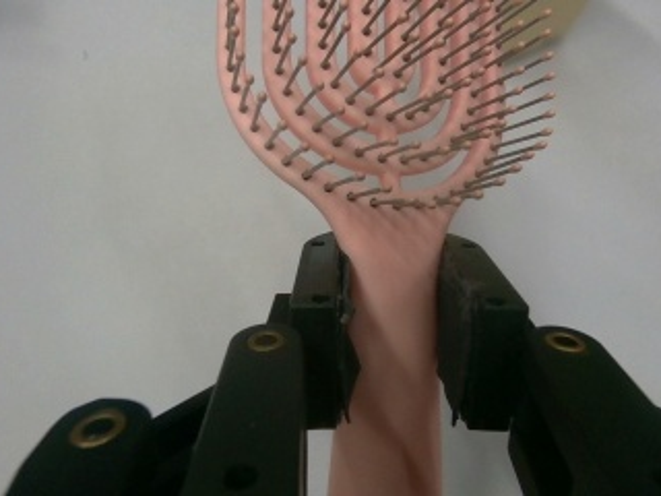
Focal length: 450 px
Q: How far off is the surface at column 614, row 298 from whoever took this picture? No need to be exact.
A: Around 8 inches.
Q: the surface at column 573, row 114 further from lens than the pink hairbrush seen at column 393, row 300
A: Yes.
Q: distance the surface at column 13, row 213 and the pink hairbrush seen at column 393, row 300
No need to be exact.
A: Around 8 inches.
Q: Which is nearer to the camera, would you say: the surface at column 36, row 38 or the surface at column 13, row 213?
A: The surface at column 13, row 213.
